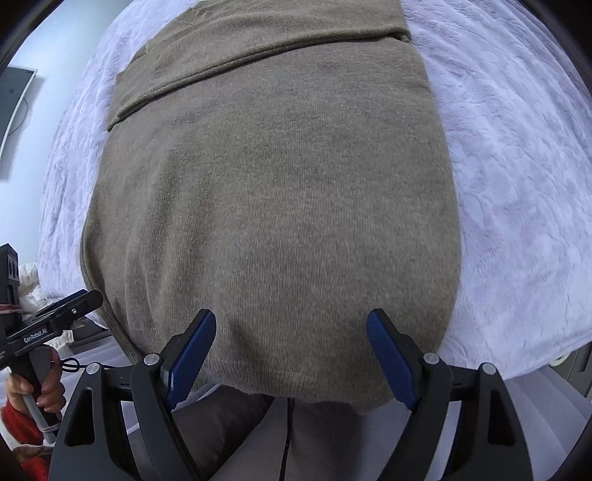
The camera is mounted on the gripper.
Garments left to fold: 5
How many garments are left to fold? 5 garments
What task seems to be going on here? Someone seems to be folding or handling a garment with hand-held grippers.
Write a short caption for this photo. A brownish knit garment lies on a fluffy pale surface in front of a gripper's open jaws.
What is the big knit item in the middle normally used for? It looks like a piece of clothing, which is normally worn to cover the body and keep warm.
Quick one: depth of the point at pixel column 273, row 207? approximately 14.2 cm
